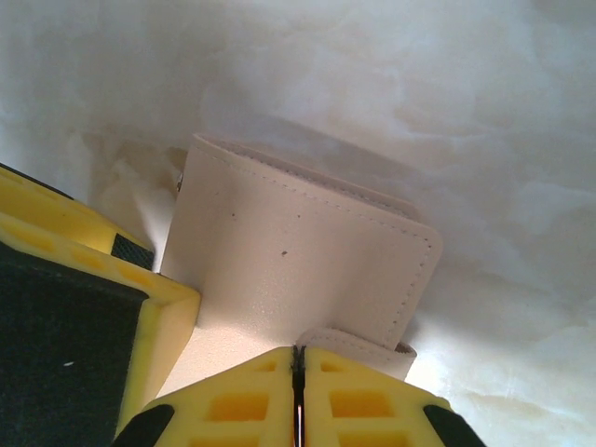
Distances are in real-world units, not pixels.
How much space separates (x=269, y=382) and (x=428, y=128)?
7.8 cm

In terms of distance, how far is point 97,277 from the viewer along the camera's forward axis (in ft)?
0.231

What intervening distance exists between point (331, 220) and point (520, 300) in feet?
0.196

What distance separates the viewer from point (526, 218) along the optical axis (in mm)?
100

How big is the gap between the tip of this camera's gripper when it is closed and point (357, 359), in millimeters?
18

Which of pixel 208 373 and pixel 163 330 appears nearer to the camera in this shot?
pixel 163 330

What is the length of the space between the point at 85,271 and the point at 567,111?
0.118m

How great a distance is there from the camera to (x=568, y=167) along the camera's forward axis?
0.311 feet

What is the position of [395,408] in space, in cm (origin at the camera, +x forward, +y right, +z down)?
(6.3, 1.7, 3.1)

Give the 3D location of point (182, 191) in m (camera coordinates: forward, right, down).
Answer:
(0.113, -0.036, -0.011)

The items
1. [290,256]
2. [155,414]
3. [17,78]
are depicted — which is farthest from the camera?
[17,78]

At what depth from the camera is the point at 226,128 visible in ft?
0.387

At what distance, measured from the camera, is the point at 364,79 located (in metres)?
0.104

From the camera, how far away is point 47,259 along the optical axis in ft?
0.216

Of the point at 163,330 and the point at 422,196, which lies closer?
the point at 163,330

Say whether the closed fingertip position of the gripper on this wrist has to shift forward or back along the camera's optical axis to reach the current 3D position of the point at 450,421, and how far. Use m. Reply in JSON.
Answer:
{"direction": "back", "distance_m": 0.035}

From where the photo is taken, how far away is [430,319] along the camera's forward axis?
112mm

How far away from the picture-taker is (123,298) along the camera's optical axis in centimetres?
7.1

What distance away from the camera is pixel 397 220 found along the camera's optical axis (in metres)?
0.097

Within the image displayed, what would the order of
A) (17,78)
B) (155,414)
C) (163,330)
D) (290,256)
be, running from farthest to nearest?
1. (17,78)
2. (290,256)
3. (163,330)
4. (155,414)

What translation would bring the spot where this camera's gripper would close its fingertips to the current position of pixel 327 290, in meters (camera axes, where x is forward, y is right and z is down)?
(0.009, 0.008, -0.018)

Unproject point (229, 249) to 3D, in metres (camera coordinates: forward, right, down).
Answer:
(0.108, -0.020, 0.006)

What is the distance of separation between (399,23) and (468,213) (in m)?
0.056

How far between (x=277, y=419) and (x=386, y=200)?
6.9 centimetres

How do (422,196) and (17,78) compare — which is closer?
(422,196)

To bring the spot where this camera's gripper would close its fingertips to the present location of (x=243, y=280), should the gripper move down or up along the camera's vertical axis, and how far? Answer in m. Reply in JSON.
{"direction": "up", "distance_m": 0.020}
